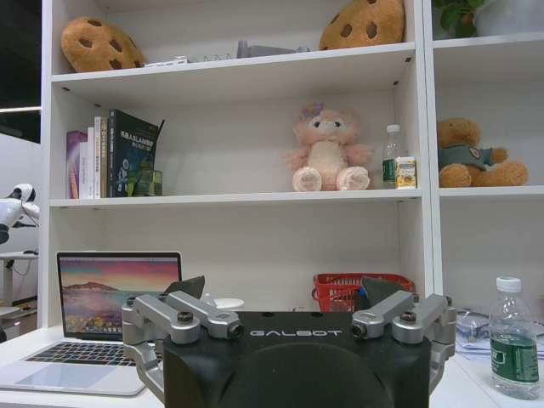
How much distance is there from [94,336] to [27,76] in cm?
714.2

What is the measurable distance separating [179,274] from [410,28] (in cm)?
79.6

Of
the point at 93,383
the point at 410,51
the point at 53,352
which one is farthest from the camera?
the point at 410,51

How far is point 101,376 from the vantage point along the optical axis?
57.6 centimetres

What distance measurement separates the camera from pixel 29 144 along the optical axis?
4313mm

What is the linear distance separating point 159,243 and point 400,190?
0.76 meters

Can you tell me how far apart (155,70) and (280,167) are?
44.8 cm

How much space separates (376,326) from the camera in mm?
117

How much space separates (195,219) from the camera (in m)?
1.08

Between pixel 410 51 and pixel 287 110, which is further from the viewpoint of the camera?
pixel 287 110

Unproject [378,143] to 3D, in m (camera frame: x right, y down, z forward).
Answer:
(0.337, -0.193, 1.008)

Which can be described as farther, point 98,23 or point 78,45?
point 98,23

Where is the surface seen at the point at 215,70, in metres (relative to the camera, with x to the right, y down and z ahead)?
(-0.136, -0.354, 0.865)

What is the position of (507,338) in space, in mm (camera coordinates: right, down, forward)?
(376, 207, 518)

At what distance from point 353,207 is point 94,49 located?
2.854 ft

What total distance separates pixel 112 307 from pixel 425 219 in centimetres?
73.4

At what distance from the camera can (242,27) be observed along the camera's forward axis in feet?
3.55

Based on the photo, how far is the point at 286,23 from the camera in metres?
1.06

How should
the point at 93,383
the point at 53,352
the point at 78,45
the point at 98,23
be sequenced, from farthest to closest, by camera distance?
the point at 98,23, the point at 78,45, the point at 53,352, the point at 93,383

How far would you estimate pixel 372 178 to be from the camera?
0.95 metres

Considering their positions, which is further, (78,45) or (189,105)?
(189,105)

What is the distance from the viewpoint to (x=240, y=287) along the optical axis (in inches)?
41.43

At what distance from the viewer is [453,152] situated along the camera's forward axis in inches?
34.23
